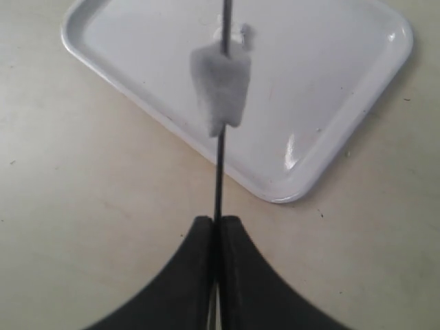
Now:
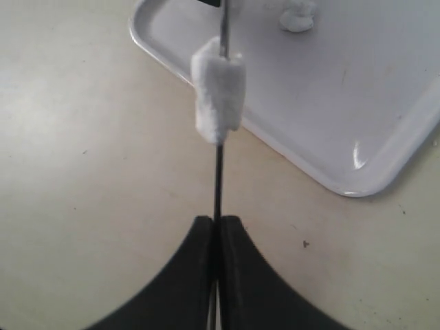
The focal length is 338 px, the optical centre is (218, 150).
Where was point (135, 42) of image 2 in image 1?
[68, 50]
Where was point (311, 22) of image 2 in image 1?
[242, 39]
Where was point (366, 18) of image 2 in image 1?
[291, 37]
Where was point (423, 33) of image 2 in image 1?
[339, 54]
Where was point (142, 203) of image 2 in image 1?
[76, 215]
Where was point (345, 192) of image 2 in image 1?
[271, 199]
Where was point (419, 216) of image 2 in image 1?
[334, 219]
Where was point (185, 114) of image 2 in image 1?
[120, 124]
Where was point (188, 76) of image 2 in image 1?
[124, 86]
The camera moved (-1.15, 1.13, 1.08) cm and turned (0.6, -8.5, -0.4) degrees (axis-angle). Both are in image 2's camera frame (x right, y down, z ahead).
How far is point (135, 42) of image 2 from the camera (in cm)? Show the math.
In image 1: (68, 50)
Lens distortion: small
Corrected for the turn = (68, 50) rotated by (-0.6, 8.5, 0.4) degrees = (126, 58)
Shift in y = 58 - 42 = 16 px
Pixels from centre = 58 - 150 = -92 px
Depth = (focal length × move down - pixels from centre × move ahead) / shift = (338 × 1.13 - (-92) × 1.08) / 16 = (381.94 - (-99.36)) / 16 = 481.3 / 16 = 30.1 cm
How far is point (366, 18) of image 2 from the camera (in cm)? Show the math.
In image 1: (291, 37)
Lens distortion: small
Corrected for the turn = (291, 37) rotated by (-0.6, 8.5, 0.4) degrees = (346, 37)
Shift in x = 346 - 366 = -20 px
Pixels from centre = 346 - 218 = 128 px
Depth = (focal length × move right - pixels from centre × move ahead) / shift = (338 × (-1.15) - 128 × 1.08) / (-20) = (-388.7 - 138.24) / (-20) = -526.94 / (-20) = 26.3 cm
